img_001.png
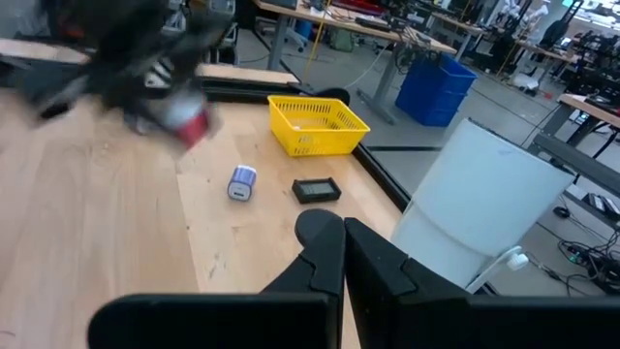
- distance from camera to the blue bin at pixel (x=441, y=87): 278 centimeters
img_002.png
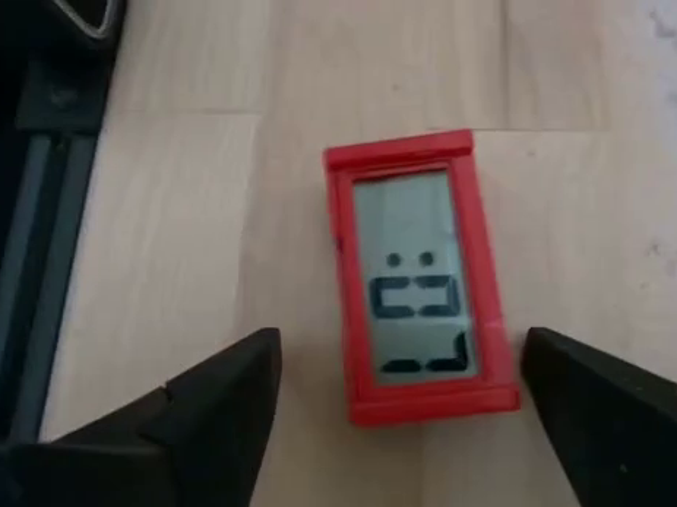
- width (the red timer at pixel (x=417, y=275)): 3 centimeters
